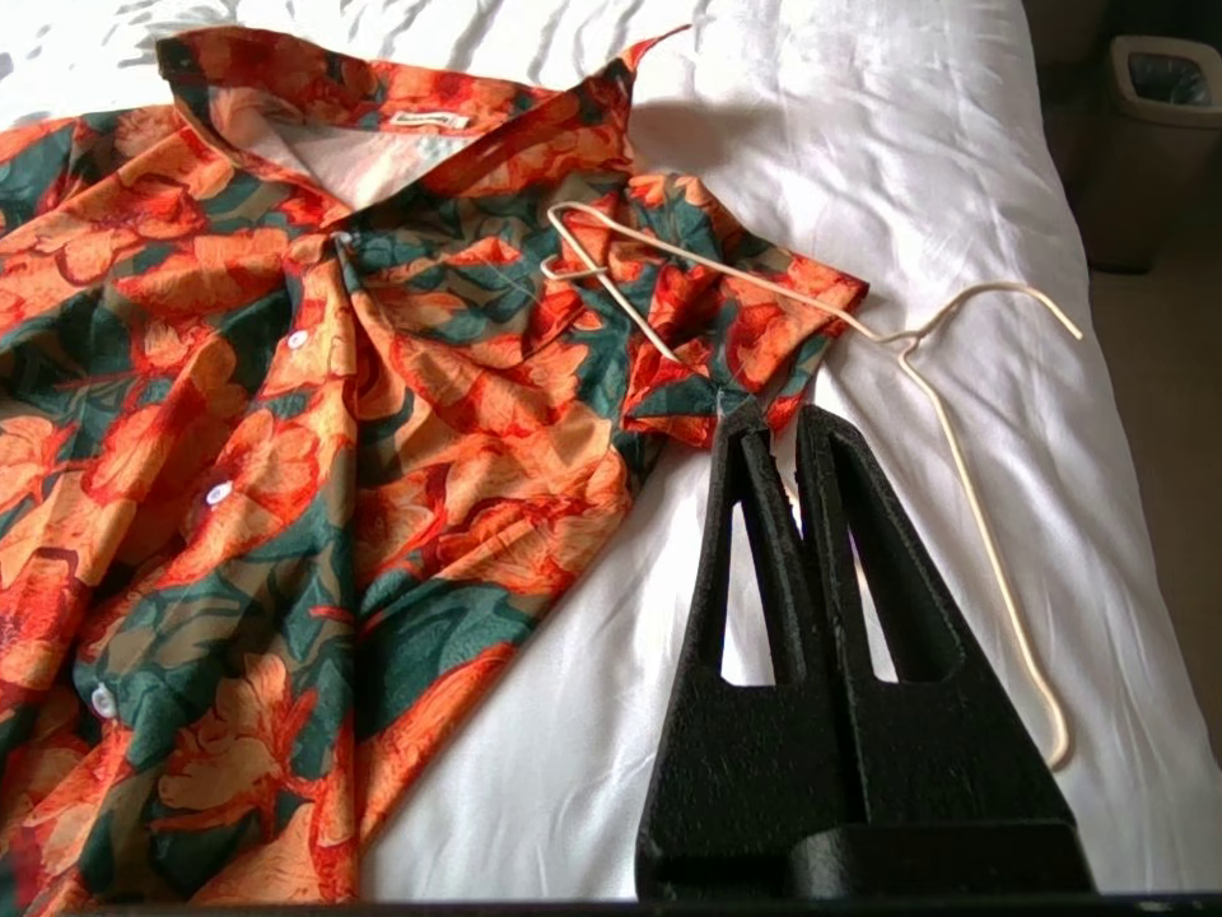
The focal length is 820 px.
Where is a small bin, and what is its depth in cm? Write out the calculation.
Position in the image: (1170, 97)
Endpoints: (1091, 140), (1199, 170)
Apparent size = √((1199 - 1091)² + (170 - 140)²) = 112 px
Actual size ≈ 17.3 cm
Depth = focal length × actual size / apparent size = 820 × 17.3 / 112 = 126.7 cm
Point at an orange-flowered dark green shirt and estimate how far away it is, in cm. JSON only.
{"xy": [288, 431], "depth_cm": 41.4}
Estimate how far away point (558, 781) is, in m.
0.321
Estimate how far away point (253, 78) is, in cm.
57.4
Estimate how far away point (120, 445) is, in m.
0.414
